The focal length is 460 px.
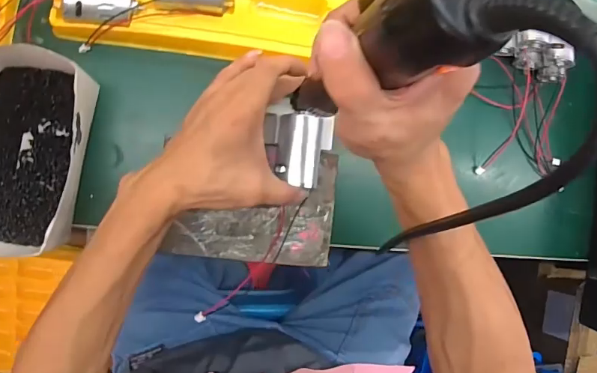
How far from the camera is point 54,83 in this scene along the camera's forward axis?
328mm

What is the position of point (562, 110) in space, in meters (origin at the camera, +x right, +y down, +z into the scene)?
(0.303, -0.092, 0.462)

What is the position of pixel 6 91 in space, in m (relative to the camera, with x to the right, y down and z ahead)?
(-0.240, -0.084, 0.321)

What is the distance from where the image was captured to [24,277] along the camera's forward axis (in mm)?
698

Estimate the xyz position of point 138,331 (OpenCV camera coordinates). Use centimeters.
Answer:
(-18.5, 16.7, 49.0)

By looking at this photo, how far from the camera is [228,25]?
1.186 feet

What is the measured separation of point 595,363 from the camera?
821mm

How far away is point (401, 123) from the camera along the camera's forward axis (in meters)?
0.21

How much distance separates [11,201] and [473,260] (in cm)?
34.8

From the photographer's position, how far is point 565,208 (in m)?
0.48

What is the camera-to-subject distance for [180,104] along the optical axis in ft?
1.26

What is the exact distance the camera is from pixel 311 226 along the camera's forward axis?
389mm

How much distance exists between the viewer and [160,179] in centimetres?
30.3
